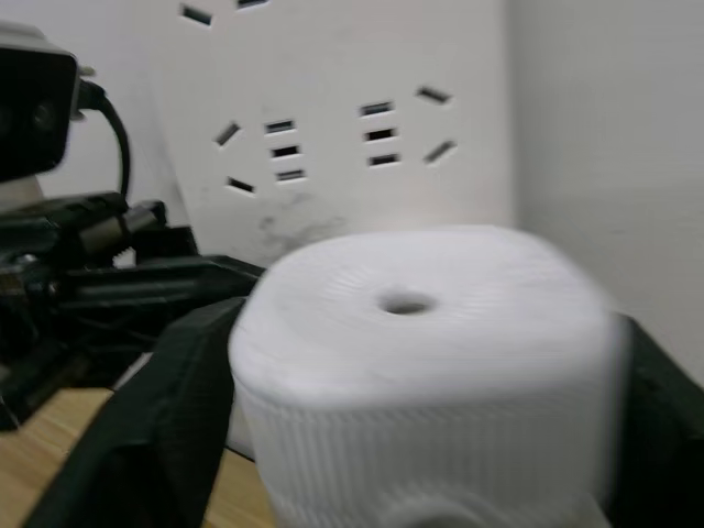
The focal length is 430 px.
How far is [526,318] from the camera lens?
0.068 meters

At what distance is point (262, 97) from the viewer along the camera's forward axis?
4.32 inches

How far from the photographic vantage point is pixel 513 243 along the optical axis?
89 mm

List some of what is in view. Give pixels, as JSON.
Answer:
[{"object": "heater", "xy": [424, 364]}]

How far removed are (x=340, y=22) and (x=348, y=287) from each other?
0.213ft

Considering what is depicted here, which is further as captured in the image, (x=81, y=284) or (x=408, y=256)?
(x=81, y=284)

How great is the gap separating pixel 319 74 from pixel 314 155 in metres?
0.020

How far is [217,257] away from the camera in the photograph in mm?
124

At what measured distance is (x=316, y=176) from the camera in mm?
115

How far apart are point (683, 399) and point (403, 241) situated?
0.181 ft

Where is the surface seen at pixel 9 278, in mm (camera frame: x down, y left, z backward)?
(5, 96, -119)

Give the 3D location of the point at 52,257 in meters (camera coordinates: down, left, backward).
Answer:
(-0.001, 0.088, -0.125)

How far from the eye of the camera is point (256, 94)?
0.110m

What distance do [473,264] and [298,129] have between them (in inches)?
2.30

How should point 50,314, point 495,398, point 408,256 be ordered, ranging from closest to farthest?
point 495,398
point 408,256
point 50,314

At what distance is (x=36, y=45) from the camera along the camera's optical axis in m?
0.118

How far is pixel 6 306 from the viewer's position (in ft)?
0.403

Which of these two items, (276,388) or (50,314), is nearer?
(276,388)
